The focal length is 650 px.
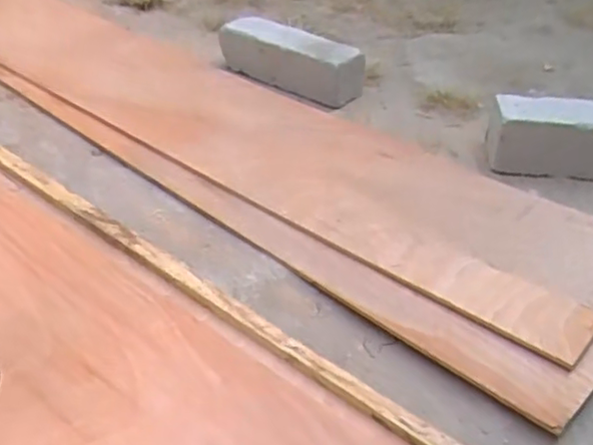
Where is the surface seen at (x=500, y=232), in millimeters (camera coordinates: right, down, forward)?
(291, 14, 914)

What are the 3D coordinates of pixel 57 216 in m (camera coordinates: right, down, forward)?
(-0.332, -0.008, 0.907)

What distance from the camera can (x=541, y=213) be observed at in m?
0.96

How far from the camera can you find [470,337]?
755 mm

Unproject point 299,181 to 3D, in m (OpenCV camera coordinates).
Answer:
(0.004, -0.063, 1.002)

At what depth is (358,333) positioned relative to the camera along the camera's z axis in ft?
2.61

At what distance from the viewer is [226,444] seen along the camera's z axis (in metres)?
0.65

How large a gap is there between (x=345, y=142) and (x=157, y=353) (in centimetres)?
51.0

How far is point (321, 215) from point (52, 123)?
20.34 inches

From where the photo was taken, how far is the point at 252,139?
109.2 centimetres

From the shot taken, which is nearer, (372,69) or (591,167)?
(591,167)

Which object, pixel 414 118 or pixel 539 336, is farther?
pixel 414 118

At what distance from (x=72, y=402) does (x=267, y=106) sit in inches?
25.97

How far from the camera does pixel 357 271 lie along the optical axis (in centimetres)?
85.7

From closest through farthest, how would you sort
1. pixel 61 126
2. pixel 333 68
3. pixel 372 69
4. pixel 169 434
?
1. pixel 169 434
2. pixel 61 126
3. pixel 333 68
4. pixel 372 69

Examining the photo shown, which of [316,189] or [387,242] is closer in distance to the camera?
[387,242]

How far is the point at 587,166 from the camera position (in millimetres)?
1069

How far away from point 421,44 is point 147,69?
0.65 metres

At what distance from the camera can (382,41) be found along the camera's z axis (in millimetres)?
1624

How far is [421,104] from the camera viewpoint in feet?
4.16

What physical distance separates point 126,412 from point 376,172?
0.55 m

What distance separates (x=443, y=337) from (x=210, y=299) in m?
0.28

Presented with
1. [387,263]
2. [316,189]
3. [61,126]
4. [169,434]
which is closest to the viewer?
[169,434]
